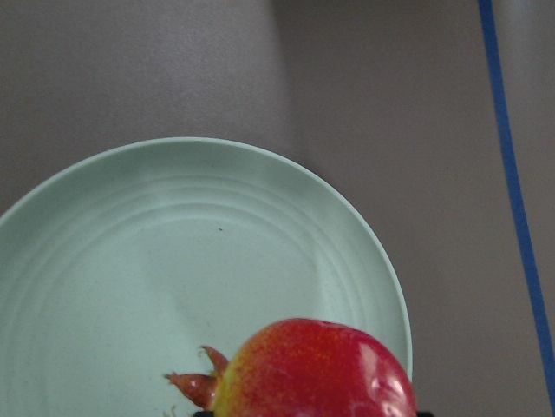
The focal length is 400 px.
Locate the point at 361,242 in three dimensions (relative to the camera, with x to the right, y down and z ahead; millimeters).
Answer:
(48, 21, 231)

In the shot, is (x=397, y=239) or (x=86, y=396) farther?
(x=397, y=239)

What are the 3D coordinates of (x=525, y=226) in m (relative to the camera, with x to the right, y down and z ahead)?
(0.169, 0.013, 0.273)

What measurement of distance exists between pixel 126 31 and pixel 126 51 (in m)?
0.012

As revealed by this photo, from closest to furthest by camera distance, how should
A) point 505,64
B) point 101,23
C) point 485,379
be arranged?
point 101,23 < point 485,379 < point 505,64

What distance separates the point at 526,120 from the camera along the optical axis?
0.920 ft

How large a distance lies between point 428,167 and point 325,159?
71 millimetres

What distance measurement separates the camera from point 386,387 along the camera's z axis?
0.150m

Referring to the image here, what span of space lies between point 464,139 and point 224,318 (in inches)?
7.66

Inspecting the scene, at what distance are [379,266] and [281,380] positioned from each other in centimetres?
11.0

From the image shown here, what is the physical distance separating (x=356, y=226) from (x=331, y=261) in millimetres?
25

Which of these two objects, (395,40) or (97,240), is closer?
(97,240)

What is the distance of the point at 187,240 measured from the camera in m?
0.223

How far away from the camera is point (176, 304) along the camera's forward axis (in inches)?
8.62

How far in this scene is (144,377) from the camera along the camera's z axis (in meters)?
0.212

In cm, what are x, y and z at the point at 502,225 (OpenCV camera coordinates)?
(15.2, 1.2, 27.0)

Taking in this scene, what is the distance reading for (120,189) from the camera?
0.684ft

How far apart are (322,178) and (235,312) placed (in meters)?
0.095

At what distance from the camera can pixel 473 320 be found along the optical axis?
0.259 m

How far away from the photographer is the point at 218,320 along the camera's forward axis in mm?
222

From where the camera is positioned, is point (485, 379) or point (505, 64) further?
point (505, 64)

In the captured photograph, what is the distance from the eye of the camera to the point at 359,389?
0.141 m

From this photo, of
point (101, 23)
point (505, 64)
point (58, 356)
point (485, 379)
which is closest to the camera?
point (58, 356)
